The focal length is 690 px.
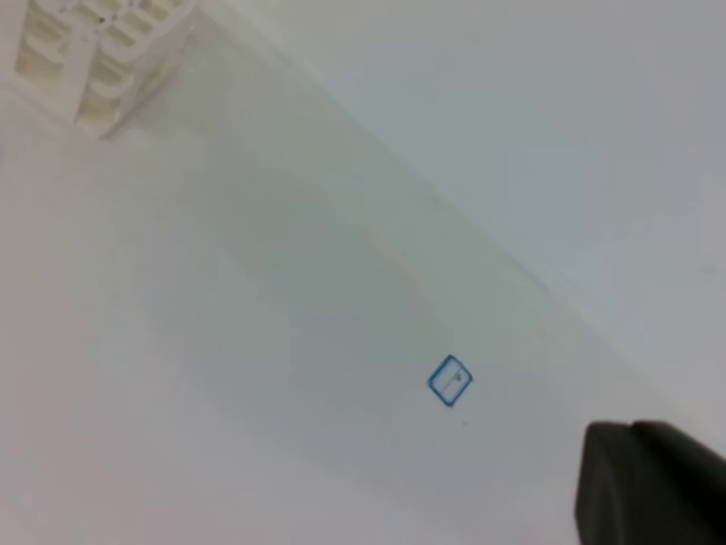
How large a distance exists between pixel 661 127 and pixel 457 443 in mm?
264

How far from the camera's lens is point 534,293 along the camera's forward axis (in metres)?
0.609

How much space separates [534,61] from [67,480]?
1.308 ft

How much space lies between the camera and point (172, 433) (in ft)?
1.259

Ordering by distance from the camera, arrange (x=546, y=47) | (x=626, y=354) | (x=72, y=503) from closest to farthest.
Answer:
(x=72, y=503) → (x=546, y=47) → (x=626, y=354)

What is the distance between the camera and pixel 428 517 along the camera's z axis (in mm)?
449

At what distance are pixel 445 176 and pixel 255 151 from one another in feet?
0.555

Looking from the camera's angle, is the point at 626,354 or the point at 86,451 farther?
the point at 626,354

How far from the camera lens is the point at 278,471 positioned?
0.407m

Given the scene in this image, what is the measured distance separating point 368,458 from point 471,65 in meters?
0.290

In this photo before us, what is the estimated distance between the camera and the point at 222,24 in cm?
54.4

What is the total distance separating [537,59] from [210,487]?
1.171ft

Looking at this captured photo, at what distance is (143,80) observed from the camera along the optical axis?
1.451ft

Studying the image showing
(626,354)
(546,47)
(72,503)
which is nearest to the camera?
(72,503)

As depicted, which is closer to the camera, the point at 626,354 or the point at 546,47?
the point at 546,47

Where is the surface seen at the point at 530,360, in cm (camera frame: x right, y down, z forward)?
(14.8, 5.6, 56.8)

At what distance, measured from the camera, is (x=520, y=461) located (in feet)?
1.685

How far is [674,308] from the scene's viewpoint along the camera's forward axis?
591mm

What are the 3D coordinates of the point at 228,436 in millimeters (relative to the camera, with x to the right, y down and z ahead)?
(-71, 83, 400)

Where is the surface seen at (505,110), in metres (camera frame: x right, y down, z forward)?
(0.117, -0.138, 0.525)

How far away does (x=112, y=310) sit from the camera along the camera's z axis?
396 mm

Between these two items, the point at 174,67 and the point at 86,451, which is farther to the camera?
the point at 174,67

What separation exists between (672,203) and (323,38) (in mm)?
295
